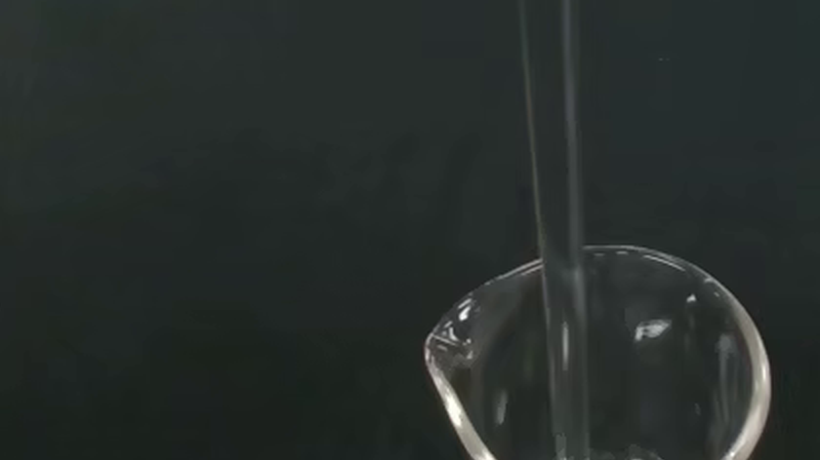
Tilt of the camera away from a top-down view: 40°
